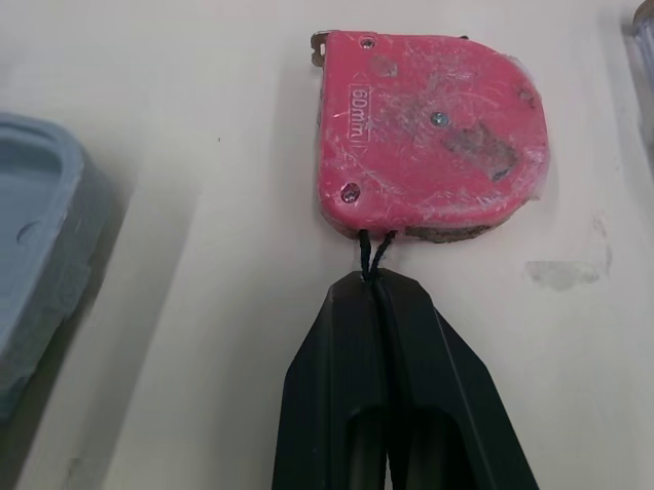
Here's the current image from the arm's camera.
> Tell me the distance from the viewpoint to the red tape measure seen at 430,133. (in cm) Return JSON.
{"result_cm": 10.6}
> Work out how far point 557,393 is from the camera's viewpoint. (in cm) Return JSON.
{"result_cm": 9.4}
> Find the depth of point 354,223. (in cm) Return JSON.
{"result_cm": 9.7}
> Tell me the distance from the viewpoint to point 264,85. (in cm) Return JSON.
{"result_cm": 12.7}
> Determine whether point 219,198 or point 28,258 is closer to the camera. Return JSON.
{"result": "point 28,258"}
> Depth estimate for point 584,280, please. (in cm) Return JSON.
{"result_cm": 10.6}
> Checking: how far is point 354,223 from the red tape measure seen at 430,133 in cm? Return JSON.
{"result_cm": 3.3}
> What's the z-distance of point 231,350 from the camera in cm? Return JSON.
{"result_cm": 9.6}
